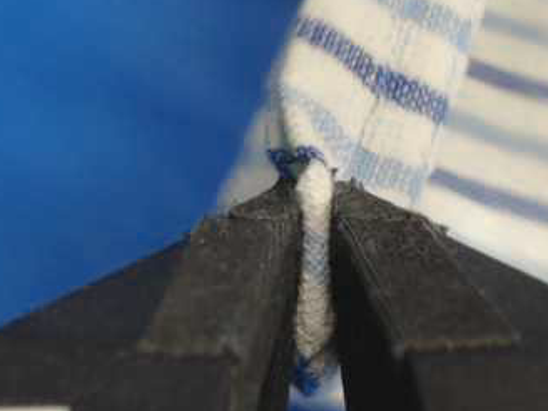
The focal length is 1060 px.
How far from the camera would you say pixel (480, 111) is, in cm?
22 centimeters

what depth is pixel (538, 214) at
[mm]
214 millimeters

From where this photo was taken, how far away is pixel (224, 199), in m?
0.22 meters

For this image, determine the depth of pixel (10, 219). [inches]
9 inches

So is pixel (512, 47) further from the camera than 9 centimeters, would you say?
Yes

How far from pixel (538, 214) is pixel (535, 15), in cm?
5 centimeters

